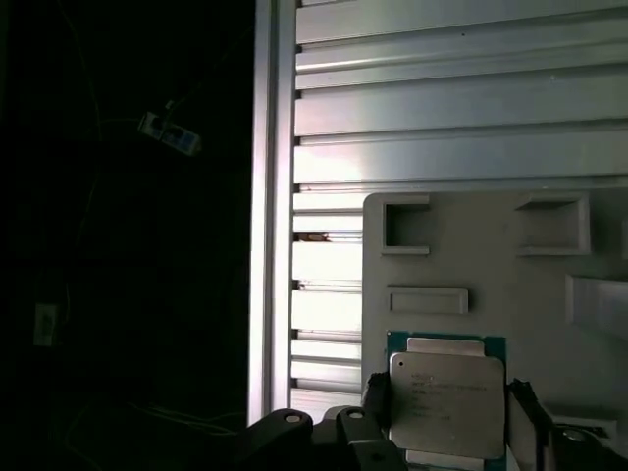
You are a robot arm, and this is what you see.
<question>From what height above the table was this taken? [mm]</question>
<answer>298 mm</answer>
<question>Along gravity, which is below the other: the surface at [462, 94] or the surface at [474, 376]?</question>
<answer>The surface at [462, 94]</answer>
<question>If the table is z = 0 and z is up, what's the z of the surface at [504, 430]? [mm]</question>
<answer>151 mm</answer>
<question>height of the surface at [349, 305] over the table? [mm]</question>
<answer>0 mm</answer>
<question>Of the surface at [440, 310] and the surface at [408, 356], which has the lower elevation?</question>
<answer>The surface at [440, 310]</answer>
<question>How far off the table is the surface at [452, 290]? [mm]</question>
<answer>17 mm</answer>
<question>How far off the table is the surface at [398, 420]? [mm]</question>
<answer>146 mm</answer>
